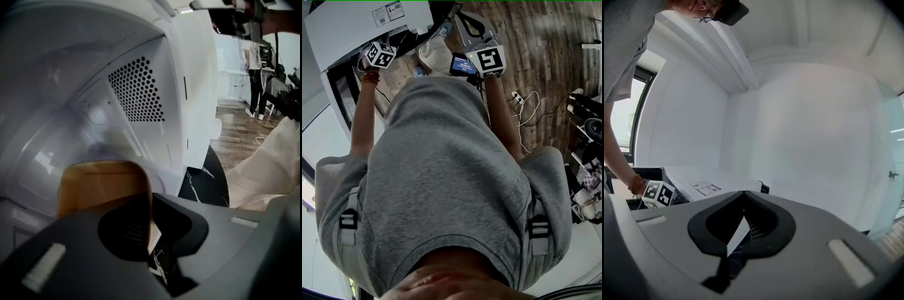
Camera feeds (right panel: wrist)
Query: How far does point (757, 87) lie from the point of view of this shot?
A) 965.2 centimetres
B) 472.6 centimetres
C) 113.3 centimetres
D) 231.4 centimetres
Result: C) 113.3 centimetres
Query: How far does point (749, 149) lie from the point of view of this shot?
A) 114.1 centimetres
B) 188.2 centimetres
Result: A) 114.1 centimetres
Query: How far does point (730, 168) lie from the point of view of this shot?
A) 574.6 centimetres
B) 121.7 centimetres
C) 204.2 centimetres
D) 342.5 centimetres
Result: B) 121.7 centimetres
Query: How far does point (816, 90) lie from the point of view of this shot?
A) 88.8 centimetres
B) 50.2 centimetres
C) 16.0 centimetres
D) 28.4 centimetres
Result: A) 88.8 centimetres
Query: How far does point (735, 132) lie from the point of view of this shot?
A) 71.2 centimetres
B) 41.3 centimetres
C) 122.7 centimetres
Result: C) 122.7 centimetres
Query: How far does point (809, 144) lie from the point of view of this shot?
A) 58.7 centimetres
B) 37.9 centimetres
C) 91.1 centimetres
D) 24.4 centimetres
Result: C) 91.1 centimetres
